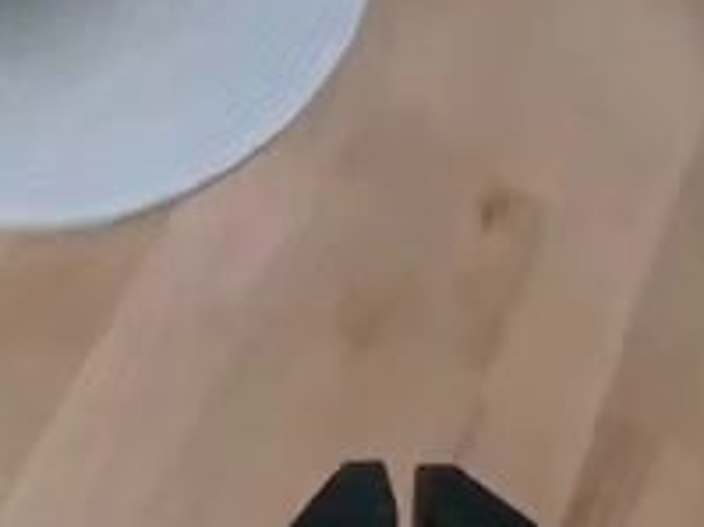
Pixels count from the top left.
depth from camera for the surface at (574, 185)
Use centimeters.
Looks like 50.5 centimeters.
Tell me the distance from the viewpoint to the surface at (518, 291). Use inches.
Looks like 18.7 inches.
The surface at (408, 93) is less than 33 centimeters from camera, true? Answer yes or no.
no
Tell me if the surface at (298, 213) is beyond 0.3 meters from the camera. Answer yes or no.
yes
